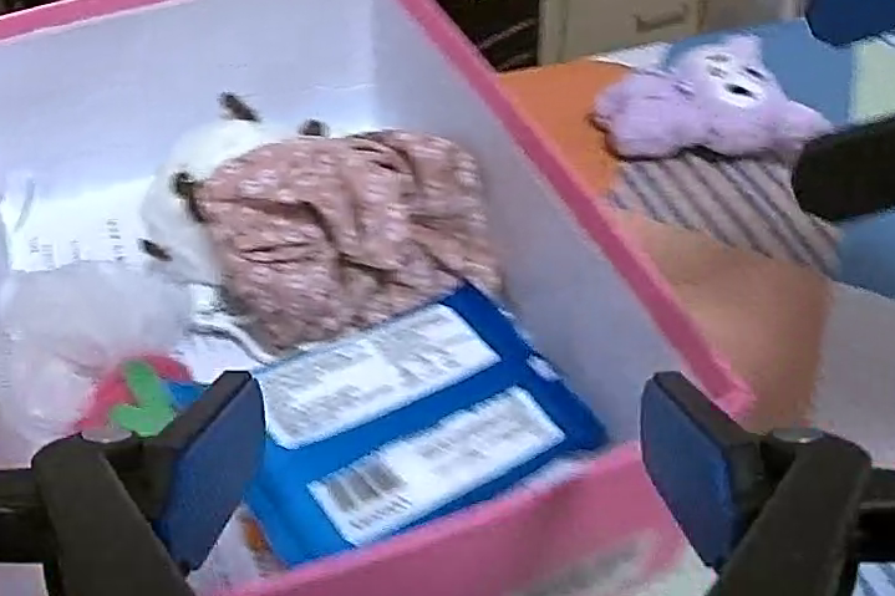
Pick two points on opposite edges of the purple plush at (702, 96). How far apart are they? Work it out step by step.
Actual size ≈ 10.1 cm
Opposite edges: (600, 95), (791, 98)
Size in pixels = √((791 - 600)² + (98 - 95)²) = 191 px
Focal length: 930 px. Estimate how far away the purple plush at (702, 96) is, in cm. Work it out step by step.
Distance from the camera = focal length · actual size / size in pixels = 930 · 10.1 / 191 = 49.2 cm
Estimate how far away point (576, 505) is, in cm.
22.0
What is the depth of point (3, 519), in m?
0.09
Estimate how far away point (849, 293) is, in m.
0.41
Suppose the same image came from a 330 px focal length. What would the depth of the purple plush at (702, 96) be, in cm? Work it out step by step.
Distance from the camera = focal length · actual size / size in pixels = 330 · 10.1 / 191 = 17.5 cm
